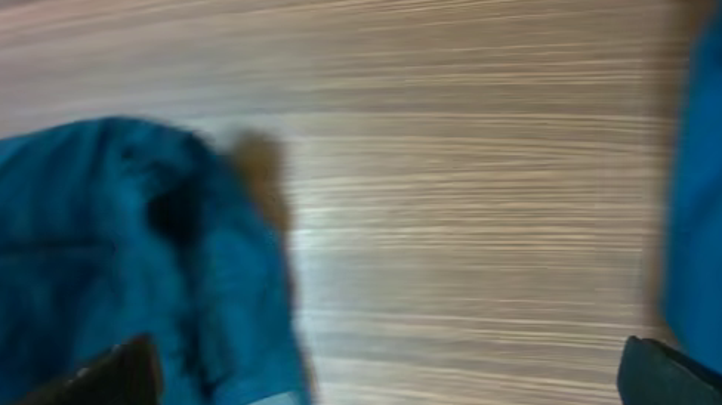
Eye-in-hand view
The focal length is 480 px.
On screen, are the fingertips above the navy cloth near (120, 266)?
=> No
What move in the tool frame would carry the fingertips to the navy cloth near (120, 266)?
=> 16.4 cm to the left; 8.8 cm down; 15.9 cm forward
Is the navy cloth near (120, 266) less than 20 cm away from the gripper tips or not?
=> No
